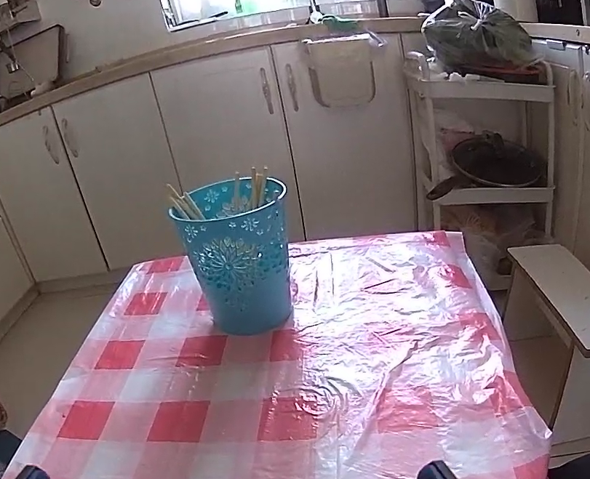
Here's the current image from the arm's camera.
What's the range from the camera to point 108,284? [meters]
Its depth is about 1.607 meters.
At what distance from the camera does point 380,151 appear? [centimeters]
That's 132.7 centimeters.
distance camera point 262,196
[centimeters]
Somewhere near 53.8 centimeters.
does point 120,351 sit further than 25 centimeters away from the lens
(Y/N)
Y
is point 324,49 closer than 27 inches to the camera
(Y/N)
N
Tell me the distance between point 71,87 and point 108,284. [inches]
30.1 inches
